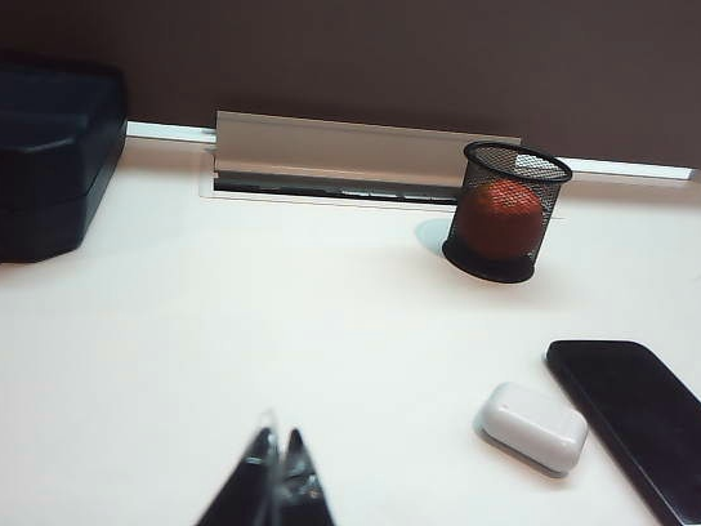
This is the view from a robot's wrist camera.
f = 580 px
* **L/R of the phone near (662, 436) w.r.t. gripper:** right
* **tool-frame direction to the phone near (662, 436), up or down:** down
